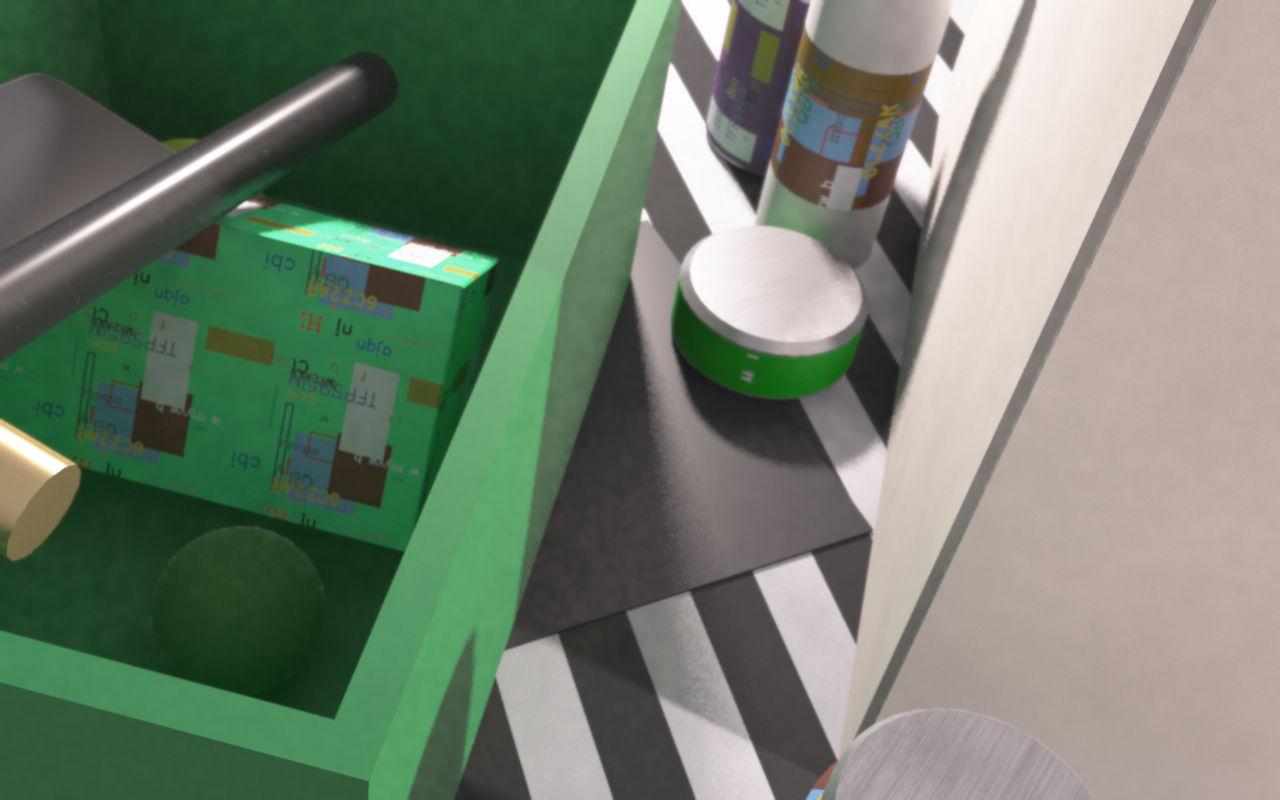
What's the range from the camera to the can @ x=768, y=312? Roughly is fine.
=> About 65 cm from the camera.
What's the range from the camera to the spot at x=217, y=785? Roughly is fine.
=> About 33 cm from the camera.
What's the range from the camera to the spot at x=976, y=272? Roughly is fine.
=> About 52 cm from the camera.
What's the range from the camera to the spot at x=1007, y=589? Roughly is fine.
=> About 44 cm from the camera.
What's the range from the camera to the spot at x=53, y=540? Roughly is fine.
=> About 55 cm from the camera.
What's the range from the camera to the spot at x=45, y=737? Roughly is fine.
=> About 33 cm from the camera.
